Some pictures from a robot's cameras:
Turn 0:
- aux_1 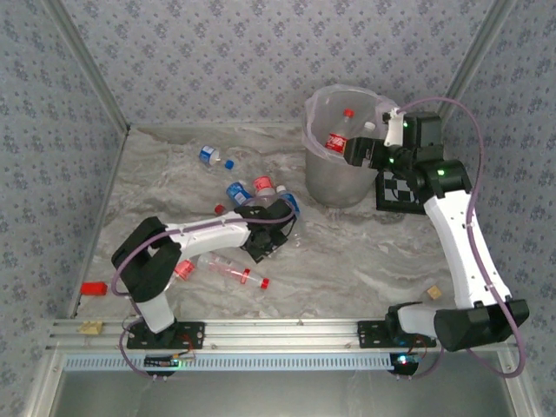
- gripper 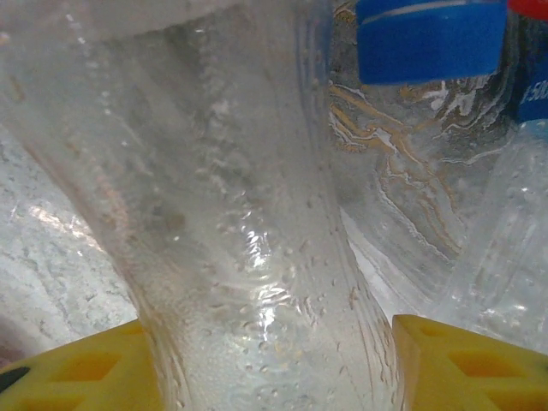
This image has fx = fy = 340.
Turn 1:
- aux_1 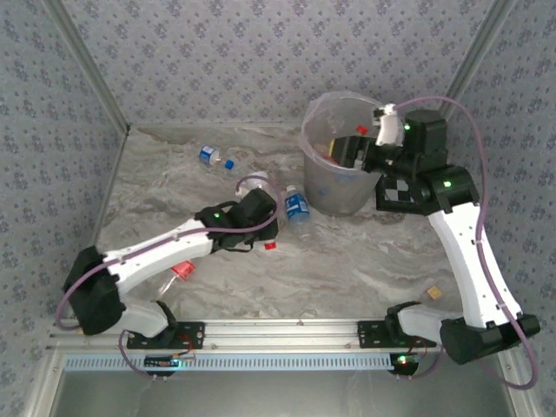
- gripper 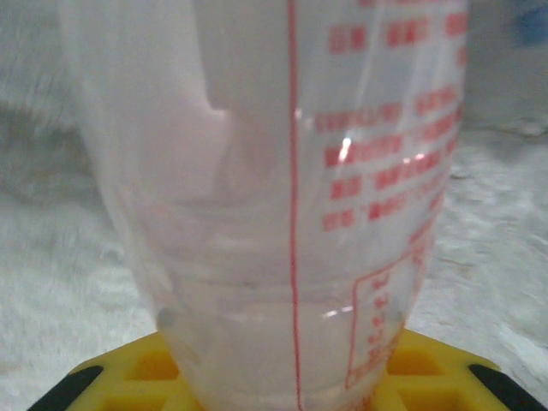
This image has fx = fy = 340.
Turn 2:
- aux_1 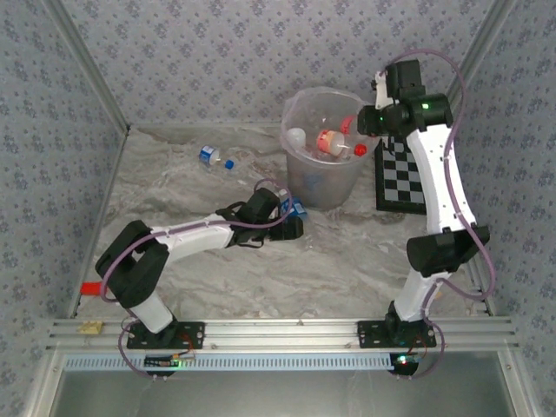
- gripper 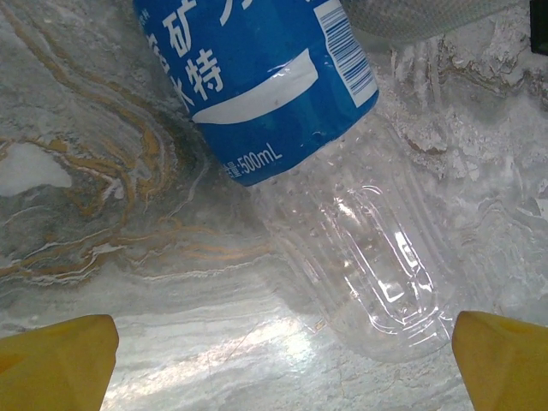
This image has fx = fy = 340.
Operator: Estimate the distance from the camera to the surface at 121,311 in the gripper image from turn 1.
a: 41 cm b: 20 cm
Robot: b
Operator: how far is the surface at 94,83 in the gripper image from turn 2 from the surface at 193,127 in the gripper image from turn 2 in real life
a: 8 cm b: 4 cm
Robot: b
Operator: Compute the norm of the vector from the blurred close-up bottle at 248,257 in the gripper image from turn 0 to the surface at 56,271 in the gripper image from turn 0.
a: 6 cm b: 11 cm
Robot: a
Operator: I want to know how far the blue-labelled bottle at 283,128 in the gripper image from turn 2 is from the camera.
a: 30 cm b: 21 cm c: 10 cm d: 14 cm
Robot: c
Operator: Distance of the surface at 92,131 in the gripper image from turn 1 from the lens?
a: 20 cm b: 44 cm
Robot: a
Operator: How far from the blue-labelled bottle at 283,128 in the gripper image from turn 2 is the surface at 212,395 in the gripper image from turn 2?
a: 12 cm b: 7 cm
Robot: a
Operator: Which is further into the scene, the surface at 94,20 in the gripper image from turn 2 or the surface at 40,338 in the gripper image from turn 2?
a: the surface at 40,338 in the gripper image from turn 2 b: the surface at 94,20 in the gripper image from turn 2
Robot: b
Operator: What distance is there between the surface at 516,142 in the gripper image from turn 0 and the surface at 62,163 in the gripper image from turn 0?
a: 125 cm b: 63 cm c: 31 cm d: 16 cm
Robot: d
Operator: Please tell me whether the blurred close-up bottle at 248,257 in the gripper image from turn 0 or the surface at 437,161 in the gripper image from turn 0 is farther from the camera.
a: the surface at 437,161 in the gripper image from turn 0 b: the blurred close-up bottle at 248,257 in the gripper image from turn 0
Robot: a
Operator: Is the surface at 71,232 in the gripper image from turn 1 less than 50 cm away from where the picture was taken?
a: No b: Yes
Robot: b
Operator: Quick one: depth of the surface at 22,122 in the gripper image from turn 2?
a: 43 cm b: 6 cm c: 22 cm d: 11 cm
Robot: d
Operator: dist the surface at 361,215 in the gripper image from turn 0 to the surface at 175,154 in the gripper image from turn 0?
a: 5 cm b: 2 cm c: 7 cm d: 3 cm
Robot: c
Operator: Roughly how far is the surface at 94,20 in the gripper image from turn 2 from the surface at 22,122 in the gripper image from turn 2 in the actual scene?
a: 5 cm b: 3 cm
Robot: a
